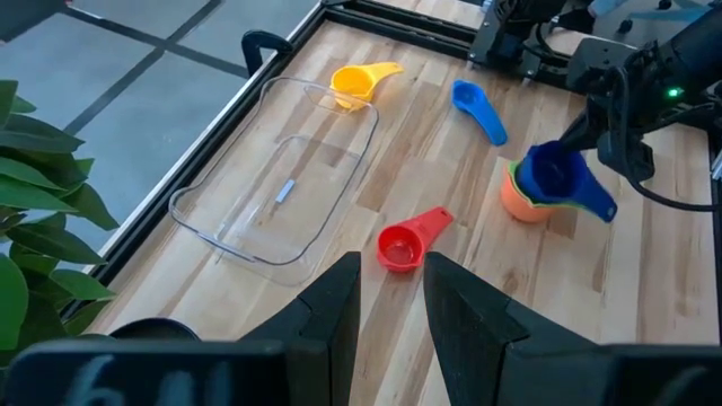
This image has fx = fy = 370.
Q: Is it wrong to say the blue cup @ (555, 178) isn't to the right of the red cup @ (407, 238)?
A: yes
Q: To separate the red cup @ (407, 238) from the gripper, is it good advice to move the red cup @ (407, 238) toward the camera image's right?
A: yes
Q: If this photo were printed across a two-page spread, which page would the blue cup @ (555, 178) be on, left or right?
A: right
